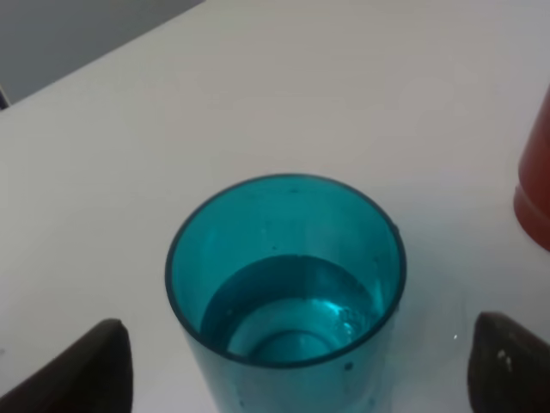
> Point (486, 75) and point (390, 388): distance in millimeters? No need to be exact.
Roughly 238 mm
> Point (333, 319) and point (101, 314): distance in millimeters? No need to be exact.
Roughly 109 mm
> Point (433, 64) and point (431, 104): distance in millimeters? No need to be exact.
Roughly 47 mm
